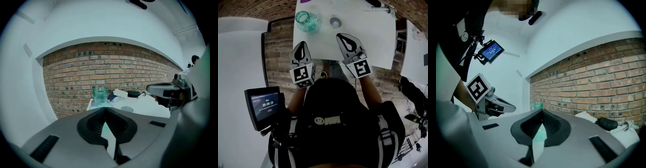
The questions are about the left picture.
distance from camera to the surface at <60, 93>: 565 mm.
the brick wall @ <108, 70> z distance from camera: 567 mm.
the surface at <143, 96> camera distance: 545 mm.
